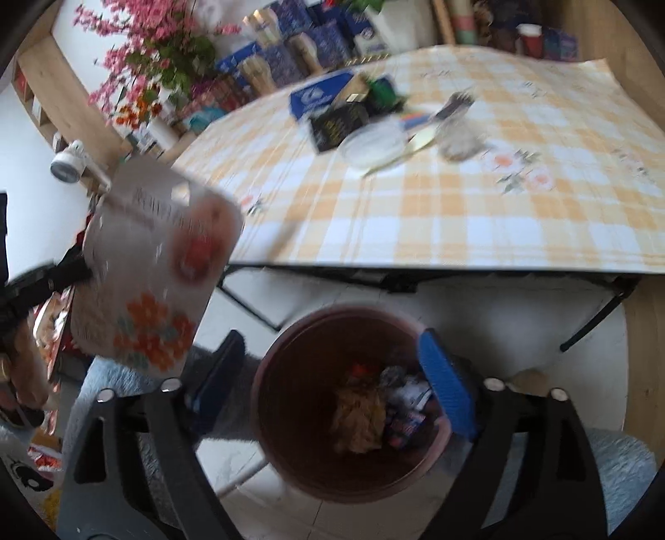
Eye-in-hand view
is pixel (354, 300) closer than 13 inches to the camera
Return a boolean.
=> false
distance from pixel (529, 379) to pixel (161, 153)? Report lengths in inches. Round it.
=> 69 inches
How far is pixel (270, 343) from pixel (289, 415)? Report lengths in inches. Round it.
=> 17 inches
